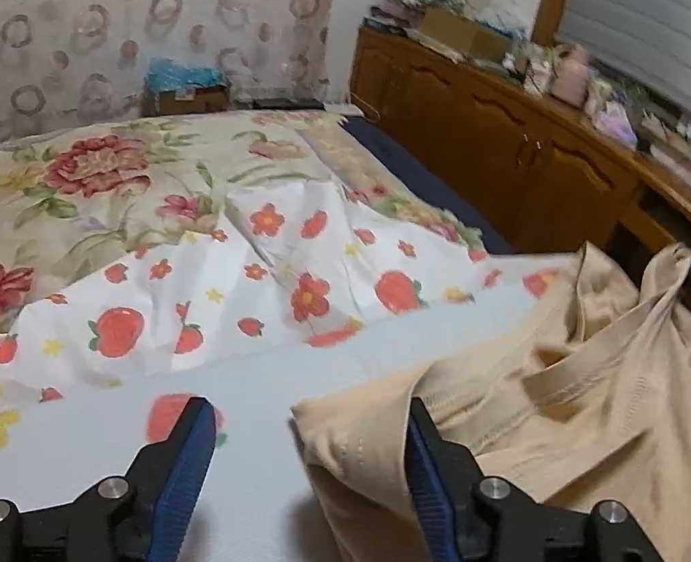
Of the point at (481, 328) and the point at (176, 409), the more distant from the viewpoint is the point at (481, 328).
Seen from the camera, the point at (369, 235) lies at a depth of 626 mm.
Looking through the camera, the point at (99, 96) is about 1430 mm away.
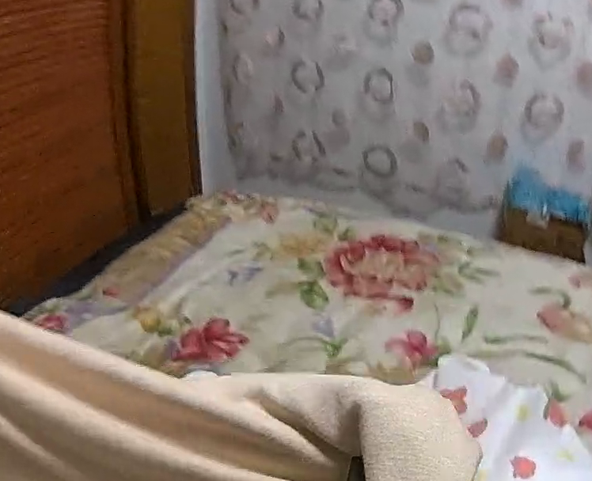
Of the point at (281, 32) and the point at (332, 219), the more distant from the viewpoint is the point at (281, 32).
Seen from the camera, the point at (129, 133) lies at a depth of 1308 mm.
Looking through the camera, the point at (404, 239) is about 1208 mm away.
